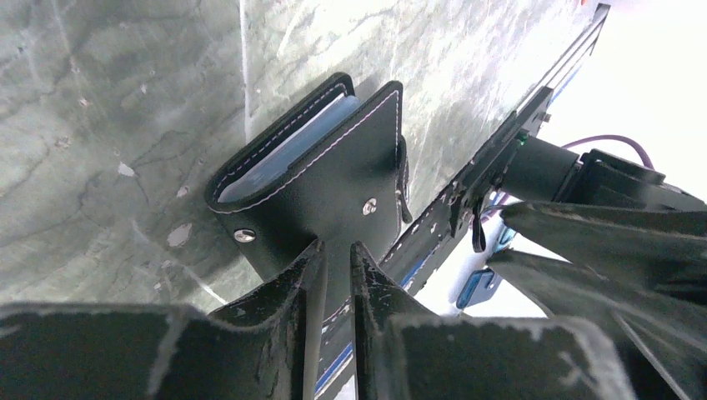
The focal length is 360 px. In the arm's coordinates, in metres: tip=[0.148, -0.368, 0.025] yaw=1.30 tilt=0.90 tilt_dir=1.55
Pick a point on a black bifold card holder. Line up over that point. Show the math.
Black bifold card holder: at (313, 183)
Spot straight below the gripper: (331, 240)
Error right in the picture ≈ -0.010 m
Error up in the picture ≈ 0.037 m
Picture right, in the arm's axes = (cos(yaw), sin(yaw)) = (cos(1.30), sin(1.30)) = (0.267, 0.964)
Picture up, in the arm's axes = (-sin(yaw), cos(yaw)) = (-0.964, 0.267)
Move = error right × picture right + error up × picture up = -0.010 × (0.267, 0.964) + 0.037 × (-0.964, 0.267) = (-0.038, 0.000) m
New position = tip + move = (0.148, -0.368) + (-0.038, 0.000) = (0.110, -0.368) m
Distance to move = √((-0.038)² + 0.000²) = 0.038 m
Lined up already (within 0.02 m)? 0.038 ≥ 0.02, so no
